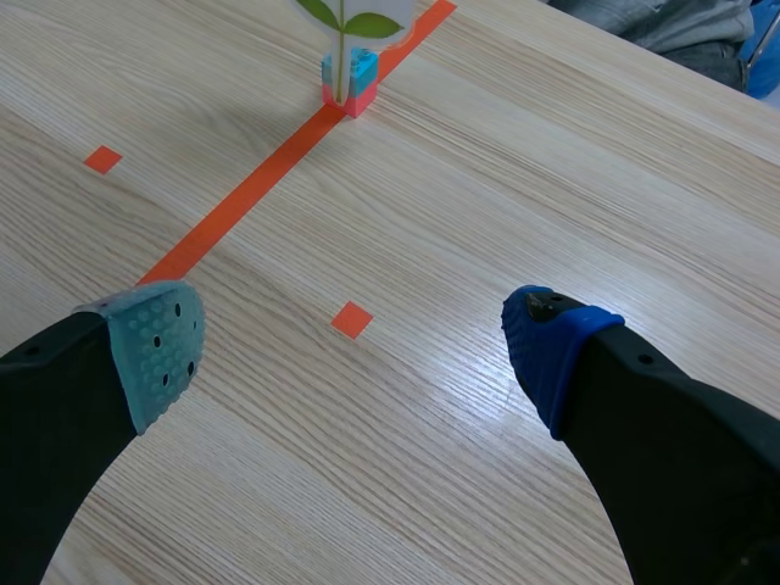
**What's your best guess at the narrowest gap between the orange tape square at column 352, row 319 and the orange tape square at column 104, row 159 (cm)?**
approximately 20 centimetres

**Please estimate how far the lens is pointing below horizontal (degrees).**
approximately 63 degrees

